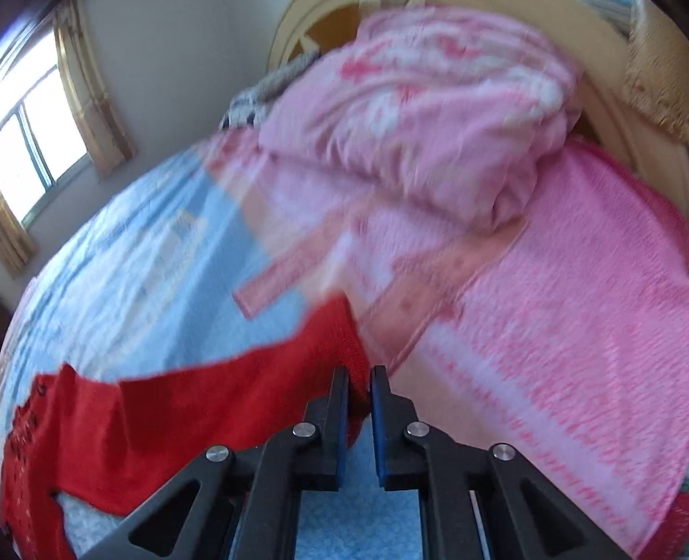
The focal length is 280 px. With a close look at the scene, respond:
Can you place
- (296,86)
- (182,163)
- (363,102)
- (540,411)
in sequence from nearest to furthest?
(540,411)
(363,102)
(296,86)
(182,163)

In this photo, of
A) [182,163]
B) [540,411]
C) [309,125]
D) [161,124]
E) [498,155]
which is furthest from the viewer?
[161,124]

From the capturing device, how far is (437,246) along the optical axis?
0.22 metres

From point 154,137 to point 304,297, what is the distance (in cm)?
205.7

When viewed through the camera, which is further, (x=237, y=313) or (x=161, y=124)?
(x=161, y=124)

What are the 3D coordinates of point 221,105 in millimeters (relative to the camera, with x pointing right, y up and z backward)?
(-888, 1262, -1600)

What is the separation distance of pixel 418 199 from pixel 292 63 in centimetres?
97.9

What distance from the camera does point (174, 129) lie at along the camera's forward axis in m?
1.50

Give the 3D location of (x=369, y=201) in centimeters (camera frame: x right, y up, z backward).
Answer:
(2.5, 8.4, -29.2)

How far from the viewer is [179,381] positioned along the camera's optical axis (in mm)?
173

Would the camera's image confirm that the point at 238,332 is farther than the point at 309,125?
No

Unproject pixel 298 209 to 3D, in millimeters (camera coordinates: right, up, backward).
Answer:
(-53, 83, -322)

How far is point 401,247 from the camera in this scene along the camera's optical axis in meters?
0.23

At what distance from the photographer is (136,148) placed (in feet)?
4.59

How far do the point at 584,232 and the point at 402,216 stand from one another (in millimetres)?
191

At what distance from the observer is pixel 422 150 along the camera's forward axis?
236 millimetres

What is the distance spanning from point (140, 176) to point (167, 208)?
163.2 cm

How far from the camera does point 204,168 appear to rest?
1.937 feet

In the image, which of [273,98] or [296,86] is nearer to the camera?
[296,86]

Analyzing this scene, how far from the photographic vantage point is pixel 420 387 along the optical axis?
0.15m

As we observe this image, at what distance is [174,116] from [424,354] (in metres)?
2.15

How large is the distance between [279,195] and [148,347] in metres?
0.25

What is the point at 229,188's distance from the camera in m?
0.43
